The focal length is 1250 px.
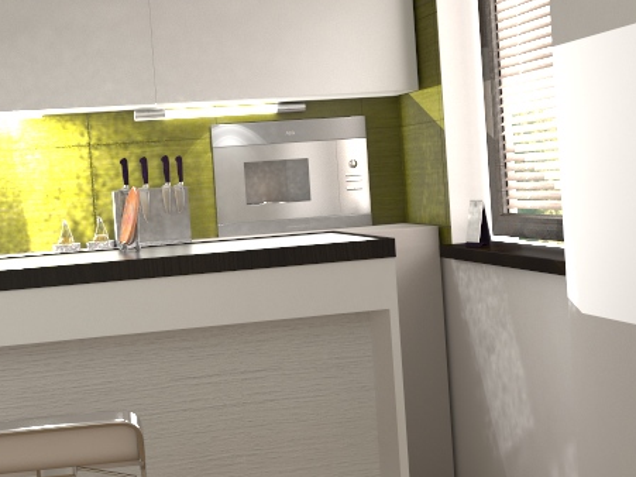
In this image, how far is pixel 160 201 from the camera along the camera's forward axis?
4974 mm

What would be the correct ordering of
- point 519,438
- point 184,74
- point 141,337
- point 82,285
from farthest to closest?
point 184,74, point 519,438, point 141,337, point 82,285

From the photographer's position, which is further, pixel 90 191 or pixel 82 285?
pixel 90 191

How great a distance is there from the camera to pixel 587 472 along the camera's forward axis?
358 centimetres

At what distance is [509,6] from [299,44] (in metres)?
0.84

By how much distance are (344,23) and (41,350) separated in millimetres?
2079

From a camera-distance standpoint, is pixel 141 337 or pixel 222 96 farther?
pixel 222 96

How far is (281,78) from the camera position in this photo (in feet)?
16.0

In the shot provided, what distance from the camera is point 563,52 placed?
3.51 metres

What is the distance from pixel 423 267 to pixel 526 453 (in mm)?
930

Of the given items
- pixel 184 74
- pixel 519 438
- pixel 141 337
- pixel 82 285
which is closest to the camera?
pixel 82 285

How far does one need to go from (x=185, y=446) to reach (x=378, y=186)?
6.78ft

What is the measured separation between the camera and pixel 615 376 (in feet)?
11.0

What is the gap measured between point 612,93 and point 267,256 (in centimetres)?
101

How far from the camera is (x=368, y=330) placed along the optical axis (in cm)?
368

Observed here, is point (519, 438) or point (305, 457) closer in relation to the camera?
point (305, 457)

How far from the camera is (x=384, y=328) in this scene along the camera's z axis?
3541mm

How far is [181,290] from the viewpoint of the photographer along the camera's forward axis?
10.9 ft

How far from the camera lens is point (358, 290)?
11.3 feet

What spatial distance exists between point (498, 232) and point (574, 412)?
1.06 metres

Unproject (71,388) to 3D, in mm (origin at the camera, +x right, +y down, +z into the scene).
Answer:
(-683, 415, 3473)

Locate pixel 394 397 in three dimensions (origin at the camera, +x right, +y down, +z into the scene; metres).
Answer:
(0.21, 0.44, 3.50)

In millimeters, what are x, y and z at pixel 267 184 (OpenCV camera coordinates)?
(-212, -227, 5218)
